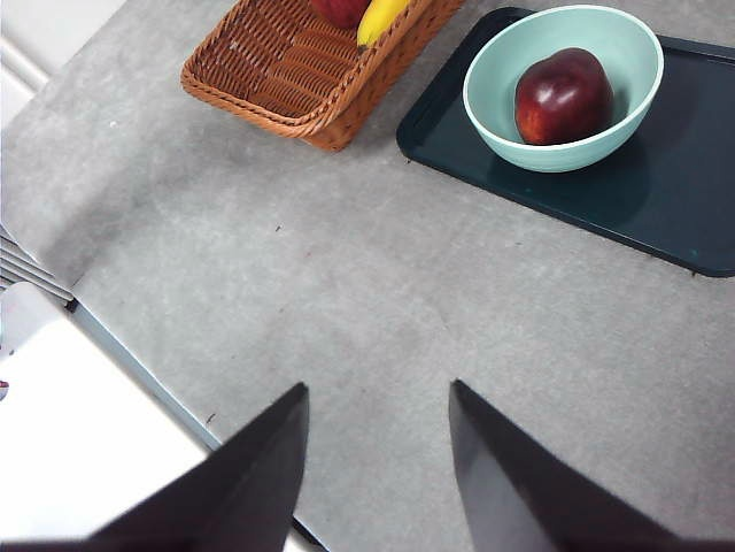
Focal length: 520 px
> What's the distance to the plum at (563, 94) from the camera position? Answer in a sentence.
I'd estimate 325 mm.
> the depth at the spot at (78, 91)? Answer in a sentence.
That's 656 mm.
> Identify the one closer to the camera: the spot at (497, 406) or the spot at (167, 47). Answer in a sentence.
I'd say the spot at (497, 406).
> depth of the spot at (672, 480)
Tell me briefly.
About 263 mm.
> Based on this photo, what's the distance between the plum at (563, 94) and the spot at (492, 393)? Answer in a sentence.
That's roughly 191 mm.
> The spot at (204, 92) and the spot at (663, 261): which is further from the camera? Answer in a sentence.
The farther one is the spot at (204, 92).
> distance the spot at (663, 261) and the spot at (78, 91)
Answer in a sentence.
The distance is about 684 mm.
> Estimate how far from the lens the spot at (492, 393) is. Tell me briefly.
About 313 mm from the camera.
